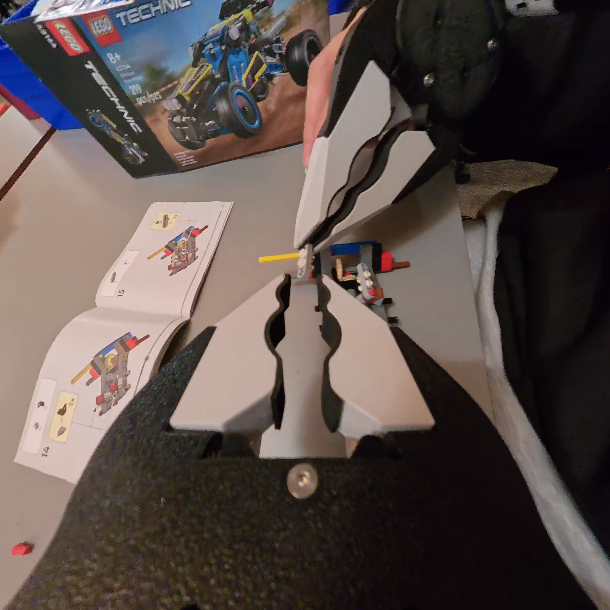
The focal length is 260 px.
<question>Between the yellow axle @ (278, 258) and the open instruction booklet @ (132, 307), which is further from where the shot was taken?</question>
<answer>The open instruction booklet is more distant.</answer>
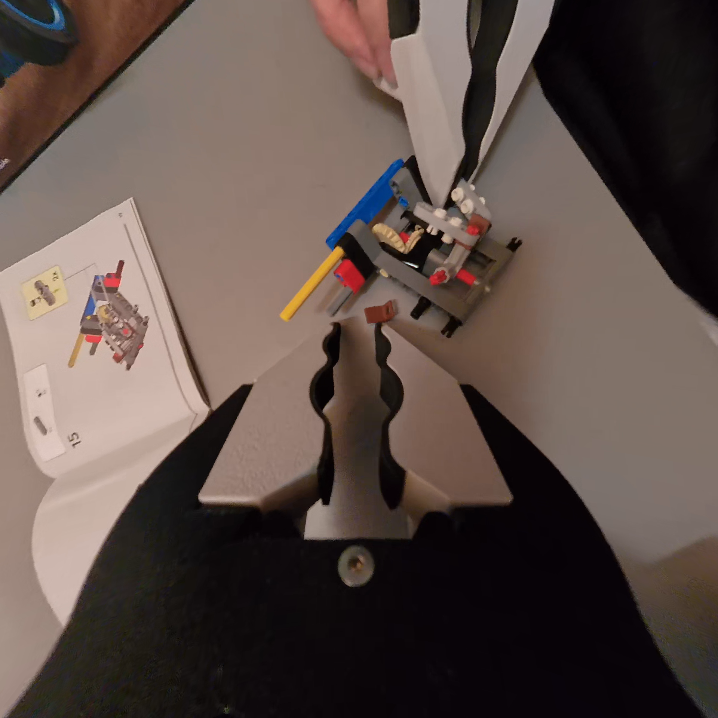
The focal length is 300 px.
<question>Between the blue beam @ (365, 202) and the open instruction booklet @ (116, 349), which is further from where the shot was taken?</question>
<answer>The open instruction booklet is more distant.</answer>
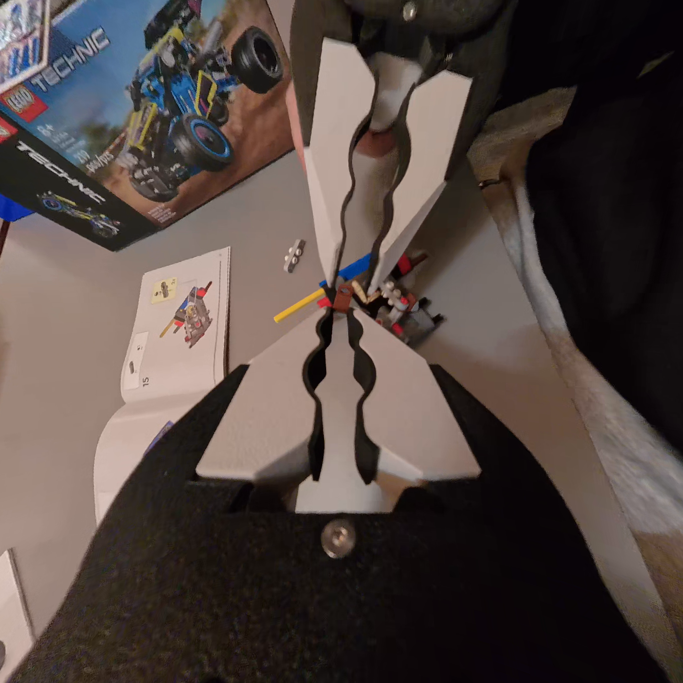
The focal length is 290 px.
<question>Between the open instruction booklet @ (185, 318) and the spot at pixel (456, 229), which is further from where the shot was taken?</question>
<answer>The open instruction booklet @ (185, 318) is more distant.</answer>
